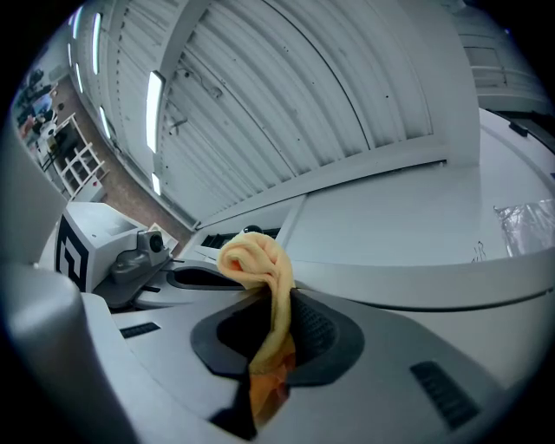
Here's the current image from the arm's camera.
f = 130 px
I want to know how far the cloth at column 261, row 269 is from the camera. Report lengths in mm.
Answer:
99 mm
If I'm looking through this camera, how far away is the point at column 213, row 150 in mm?
Answer:
1485 mm
depth of the point at column 251, row 261
Report lengths in mm.
Answer:
99 mm
